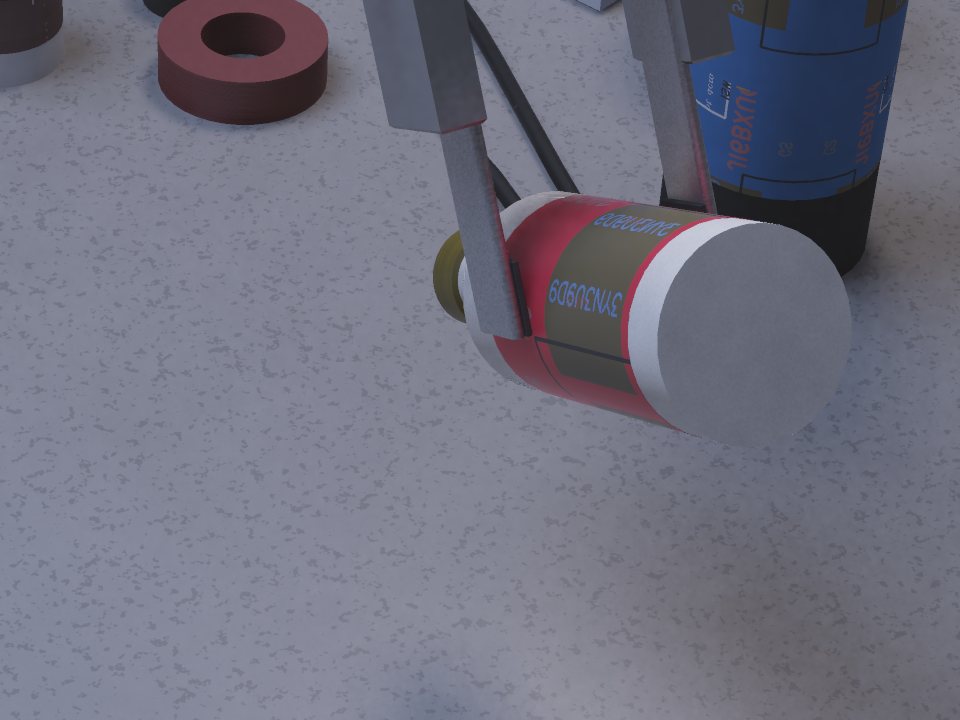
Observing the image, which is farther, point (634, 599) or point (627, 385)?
point (634, 599)

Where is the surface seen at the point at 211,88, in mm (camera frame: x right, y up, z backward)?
(-100, 101, -1114)

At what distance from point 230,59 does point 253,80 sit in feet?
0.053

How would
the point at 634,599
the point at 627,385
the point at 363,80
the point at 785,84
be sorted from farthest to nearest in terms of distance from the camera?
the point at 363,80, the point at 785,84, the point at 634,599, the point at 627,385

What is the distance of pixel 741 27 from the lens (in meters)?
1.000

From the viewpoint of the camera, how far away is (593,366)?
77.4cm

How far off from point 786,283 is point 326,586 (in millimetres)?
235

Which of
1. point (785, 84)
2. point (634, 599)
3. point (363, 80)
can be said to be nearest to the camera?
point (634, 599)

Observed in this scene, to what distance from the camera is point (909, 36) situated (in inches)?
47.18

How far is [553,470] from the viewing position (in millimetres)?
980

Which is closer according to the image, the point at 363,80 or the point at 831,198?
the point at 831,198

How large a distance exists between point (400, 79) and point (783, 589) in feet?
0.790

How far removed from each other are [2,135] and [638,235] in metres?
0.406

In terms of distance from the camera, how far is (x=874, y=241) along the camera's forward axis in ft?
3.573

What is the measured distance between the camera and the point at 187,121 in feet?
3.681

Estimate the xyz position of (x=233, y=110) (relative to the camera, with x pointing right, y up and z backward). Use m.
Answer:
(-0.092, 0.093, -1.118)

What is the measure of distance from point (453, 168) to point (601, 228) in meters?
0.045

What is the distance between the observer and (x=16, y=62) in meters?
1.127

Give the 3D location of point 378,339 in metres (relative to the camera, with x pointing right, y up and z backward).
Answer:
(-0.035, 0.007, -1.027)

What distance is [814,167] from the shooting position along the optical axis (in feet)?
3.376

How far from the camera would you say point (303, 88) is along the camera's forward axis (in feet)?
3.691

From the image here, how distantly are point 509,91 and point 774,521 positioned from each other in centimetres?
24.7

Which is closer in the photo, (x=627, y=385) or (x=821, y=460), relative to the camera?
(x=627, y=385)
